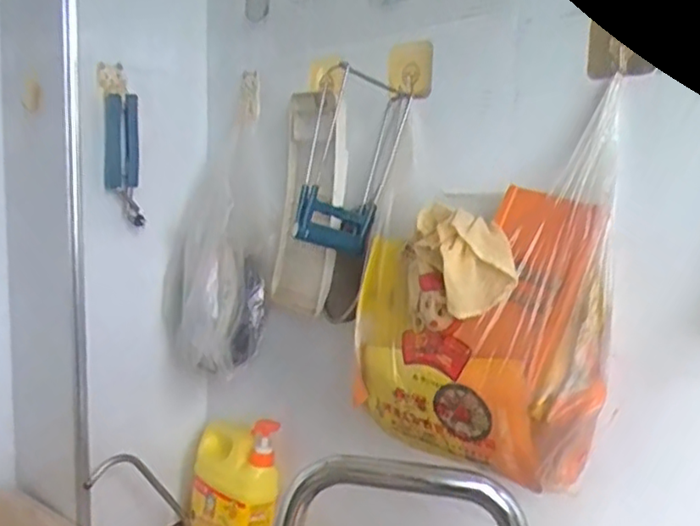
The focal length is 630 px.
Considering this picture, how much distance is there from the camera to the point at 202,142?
874mm

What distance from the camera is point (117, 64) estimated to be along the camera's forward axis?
2.421 ft

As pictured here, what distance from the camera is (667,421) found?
1.712 feet

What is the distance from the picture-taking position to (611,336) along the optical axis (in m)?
0.538

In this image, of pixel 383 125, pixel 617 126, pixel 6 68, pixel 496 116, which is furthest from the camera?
pixel 6 68

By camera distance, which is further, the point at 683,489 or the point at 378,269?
the point at 378,269

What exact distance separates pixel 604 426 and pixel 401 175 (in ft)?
0.979

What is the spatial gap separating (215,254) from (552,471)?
18.16 inches

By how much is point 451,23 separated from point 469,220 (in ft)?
0.707

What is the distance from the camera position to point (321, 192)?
2.299 ft

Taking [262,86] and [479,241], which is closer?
[479,241]

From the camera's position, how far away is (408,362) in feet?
1.879

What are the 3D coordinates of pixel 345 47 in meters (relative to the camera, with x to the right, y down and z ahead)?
(-0.005, -0.243, 0.714)

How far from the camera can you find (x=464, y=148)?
620mm

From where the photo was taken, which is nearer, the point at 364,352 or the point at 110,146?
the point at 364,352

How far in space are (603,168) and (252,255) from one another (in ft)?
1.406

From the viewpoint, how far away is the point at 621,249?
0.523 meters

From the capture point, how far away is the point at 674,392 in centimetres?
51.8

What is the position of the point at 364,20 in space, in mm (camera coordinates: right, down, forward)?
(16, -267, 699)

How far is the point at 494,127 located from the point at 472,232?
133 mm

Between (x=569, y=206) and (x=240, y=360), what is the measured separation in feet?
1.443

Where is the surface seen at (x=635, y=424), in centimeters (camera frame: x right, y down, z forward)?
(24.1, 13.7, 53.7)

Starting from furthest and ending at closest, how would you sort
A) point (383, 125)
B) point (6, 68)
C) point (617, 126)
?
point (6, 68)
point (383, 125)
point (617, 126)
